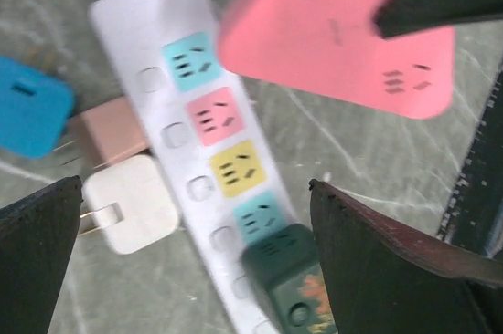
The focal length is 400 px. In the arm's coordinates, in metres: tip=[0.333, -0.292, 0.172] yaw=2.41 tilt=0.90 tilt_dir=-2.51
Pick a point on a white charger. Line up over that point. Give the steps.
White charger: at (126, 193)
Spot straight below the gripper: (154, 161)
Offset right in the picture: about -0.019 m
Offset up in the picture: about -0.022 m
Picture right, in the arm's axes = (cos(yaw), sin(yaw)) = (cos(2.41), sin(2.41)) = (-0.744, 0.668)
Picture up, in the arm's axes = (-sin(yaw), cos(yaw)) = (-0.668, -0.744)
Move = offset right * picture right + offset up * picture up = -0.019 * (-0.744, 0.668) + (-0.022) * (-0.668, -0.744) = (0.029, 0.004) m
Goal = tip + move = (0.333, -0.292) + (0.029, 0.004) = (0.362, -0.288) m
Distance to move = sqrt(0.029^2 + 0.004^2) = 0.029 m
Lined up to begin with (within 0.02 m)? 0.029 >= 0.02, so no
